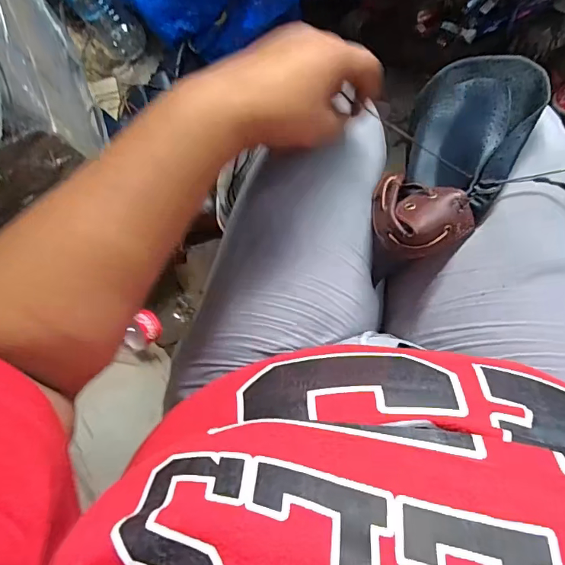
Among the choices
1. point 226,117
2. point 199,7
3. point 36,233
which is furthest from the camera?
point 199,7

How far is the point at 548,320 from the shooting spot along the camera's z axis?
31.2 cm

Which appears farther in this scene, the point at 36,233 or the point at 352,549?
the point at 36,233

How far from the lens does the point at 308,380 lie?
23.0 centimetres

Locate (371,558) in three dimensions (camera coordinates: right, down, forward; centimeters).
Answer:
(2.6, 8.0, 12.6)

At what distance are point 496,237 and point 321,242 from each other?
12.7cm

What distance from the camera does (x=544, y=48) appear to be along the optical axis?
66.8cm

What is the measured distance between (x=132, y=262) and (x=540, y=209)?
0.28 m

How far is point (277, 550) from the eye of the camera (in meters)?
0.13

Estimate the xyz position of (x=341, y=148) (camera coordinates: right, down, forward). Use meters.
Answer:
(0.046, -0.104, 0.341)

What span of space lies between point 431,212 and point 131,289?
212mm

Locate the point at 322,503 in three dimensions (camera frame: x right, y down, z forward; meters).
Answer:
(0.013, 0.070, 0.139)

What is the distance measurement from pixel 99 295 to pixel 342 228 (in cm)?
18.9

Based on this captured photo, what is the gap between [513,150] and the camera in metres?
0.31

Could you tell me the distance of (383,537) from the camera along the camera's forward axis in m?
0.13

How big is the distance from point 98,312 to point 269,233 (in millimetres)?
150

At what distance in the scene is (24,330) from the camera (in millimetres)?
210

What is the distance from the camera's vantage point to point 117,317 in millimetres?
249

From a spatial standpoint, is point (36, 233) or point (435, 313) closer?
point (36, 233)

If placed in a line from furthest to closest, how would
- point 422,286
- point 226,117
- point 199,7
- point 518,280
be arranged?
1. point 199,7
2. point 422,286
3. point 518,280
4. point 226,117

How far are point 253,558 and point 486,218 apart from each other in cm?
28.3

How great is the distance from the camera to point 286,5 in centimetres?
61.3
